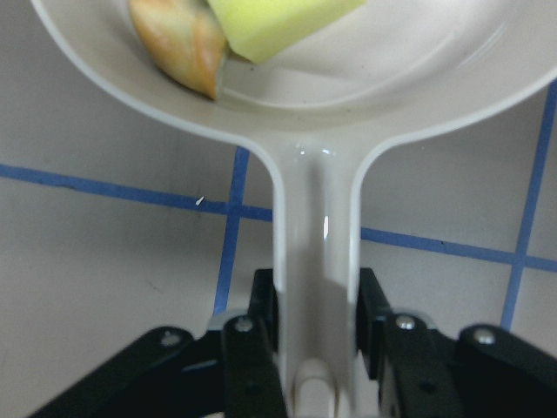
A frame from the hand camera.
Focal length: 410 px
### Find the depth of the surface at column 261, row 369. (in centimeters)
~9.1 centimeters

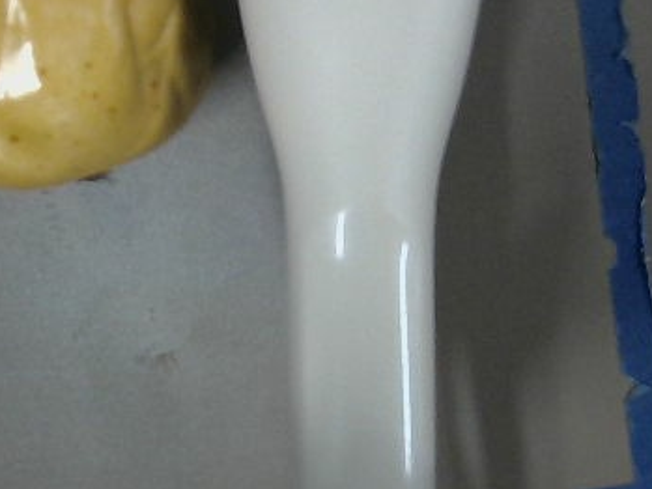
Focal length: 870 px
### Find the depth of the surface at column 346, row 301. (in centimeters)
~12.7 centimeters

